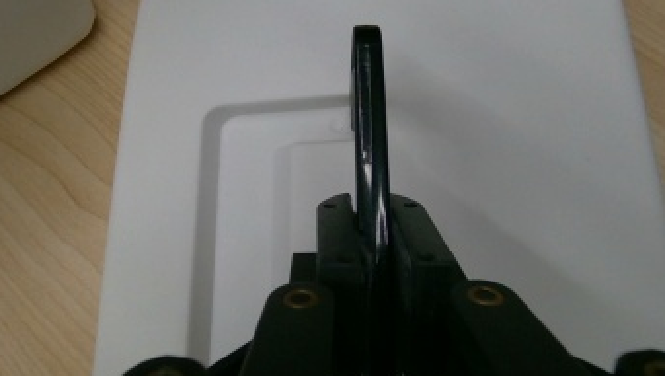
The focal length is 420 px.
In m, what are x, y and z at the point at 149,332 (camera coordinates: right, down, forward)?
(-0.054, 0.042, 0.122)

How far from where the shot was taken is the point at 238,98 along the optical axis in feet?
0.469

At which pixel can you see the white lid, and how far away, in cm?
(543,160), 12.5 cm

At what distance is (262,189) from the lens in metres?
0.138

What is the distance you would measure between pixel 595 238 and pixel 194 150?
0.405ft

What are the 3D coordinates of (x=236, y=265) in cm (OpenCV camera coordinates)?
(-3.0, 2.4, 13.2)

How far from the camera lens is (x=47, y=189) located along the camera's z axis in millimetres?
183

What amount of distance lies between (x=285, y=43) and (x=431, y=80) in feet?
0.168

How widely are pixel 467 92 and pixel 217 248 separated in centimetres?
9.4

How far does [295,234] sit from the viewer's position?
0.429ft

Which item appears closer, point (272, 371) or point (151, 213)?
point (272, 371)

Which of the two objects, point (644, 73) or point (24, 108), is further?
point (24, 108)

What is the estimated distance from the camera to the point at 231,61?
148 mm

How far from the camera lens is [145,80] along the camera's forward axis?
15.1 cm

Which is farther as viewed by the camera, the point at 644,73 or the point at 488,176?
the point at 644,73

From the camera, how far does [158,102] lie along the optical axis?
0.148 metres

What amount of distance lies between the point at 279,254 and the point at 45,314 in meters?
0.115

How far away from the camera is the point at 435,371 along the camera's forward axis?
75mm
